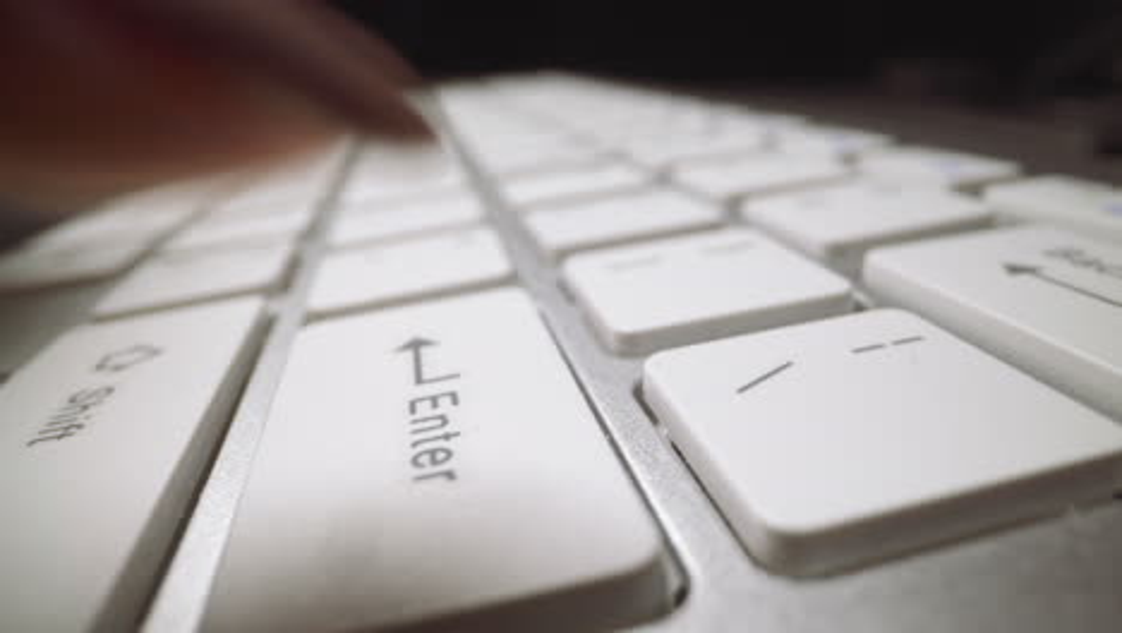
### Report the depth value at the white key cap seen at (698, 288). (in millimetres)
Depth: 52 mm.

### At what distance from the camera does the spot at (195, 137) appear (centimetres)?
Its depth is about 6.2 cm.

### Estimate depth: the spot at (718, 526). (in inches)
The spot at (718, 526) sits about 1.4 in away.

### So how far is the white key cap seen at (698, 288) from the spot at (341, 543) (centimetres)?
2.6 cm

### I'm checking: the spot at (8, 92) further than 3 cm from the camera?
yes

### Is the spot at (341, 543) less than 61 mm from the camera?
yes

